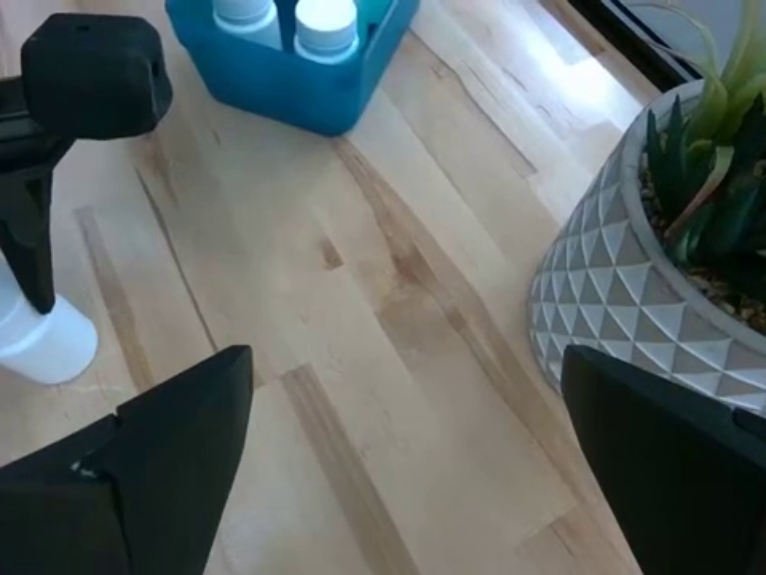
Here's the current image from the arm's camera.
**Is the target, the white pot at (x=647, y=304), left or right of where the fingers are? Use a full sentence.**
From the hand's current position, the white pot at (x=647, y=304) is to the right.

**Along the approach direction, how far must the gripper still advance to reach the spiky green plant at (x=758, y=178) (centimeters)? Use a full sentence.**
The gripper's remaining advance to be level with the spiky green plant at (x=758, y=178) is 6.3 centimeters.

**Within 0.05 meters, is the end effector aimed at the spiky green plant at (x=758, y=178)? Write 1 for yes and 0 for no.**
0

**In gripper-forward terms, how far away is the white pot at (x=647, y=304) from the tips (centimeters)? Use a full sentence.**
The gripper's remaining advance to be level with the white pot at (x=647, y=304) is 7.3 centimeters.

